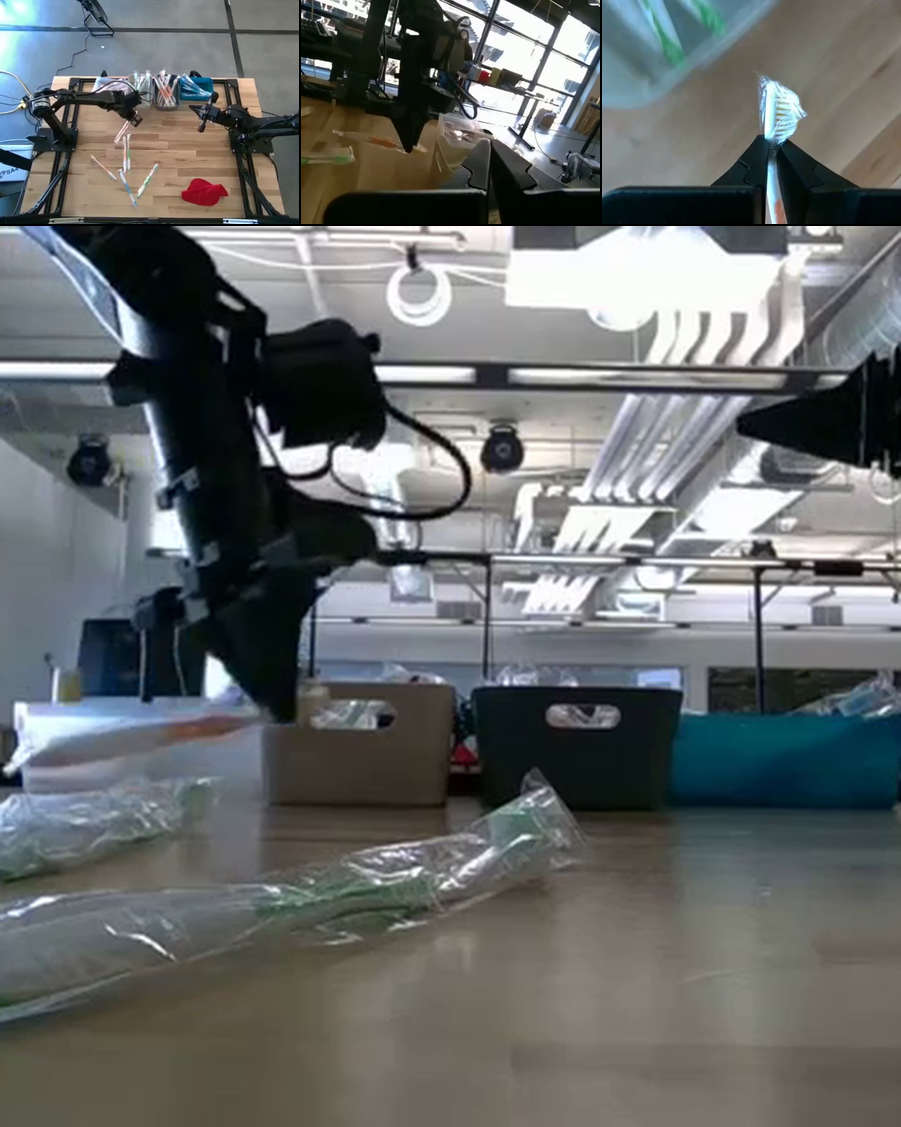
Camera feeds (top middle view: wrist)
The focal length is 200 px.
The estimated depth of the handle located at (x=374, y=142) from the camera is 0.5 m.
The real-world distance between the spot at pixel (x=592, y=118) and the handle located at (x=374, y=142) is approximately 5.2 m.
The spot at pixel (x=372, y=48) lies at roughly 0.6 m from the camera.
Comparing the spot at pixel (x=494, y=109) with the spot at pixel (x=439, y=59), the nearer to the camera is the spot at pixel (x=439, y=59).
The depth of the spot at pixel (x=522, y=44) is 3.9 m.
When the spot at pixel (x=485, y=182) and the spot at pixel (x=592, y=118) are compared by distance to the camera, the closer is the spot at pixel (x=485, y=182).
